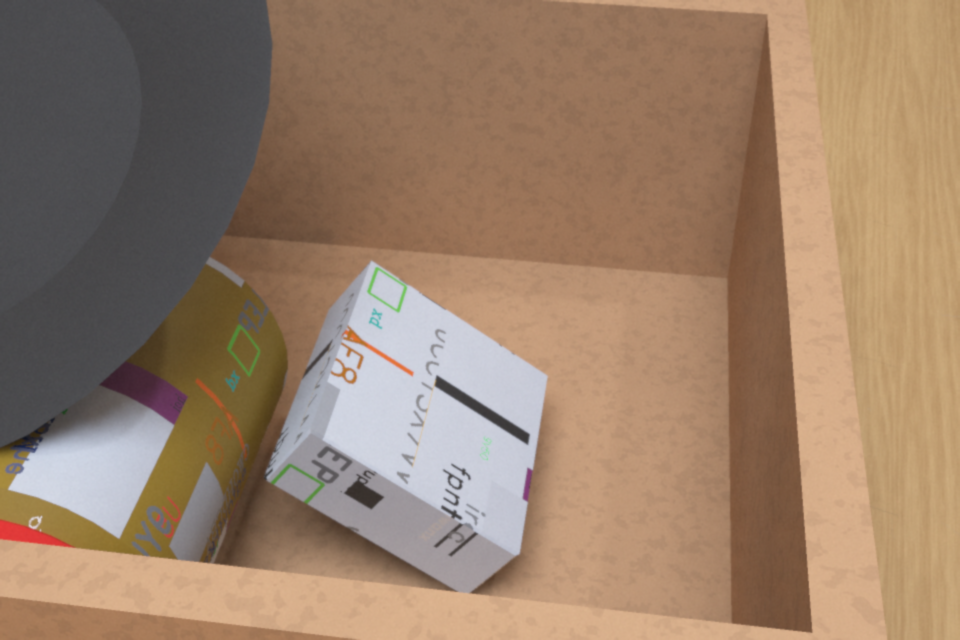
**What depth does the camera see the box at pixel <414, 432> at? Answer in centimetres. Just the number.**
38.3

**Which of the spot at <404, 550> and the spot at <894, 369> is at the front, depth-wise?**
spot at <404, 550>

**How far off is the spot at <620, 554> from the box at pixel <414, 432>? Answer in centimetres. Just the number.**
8.1

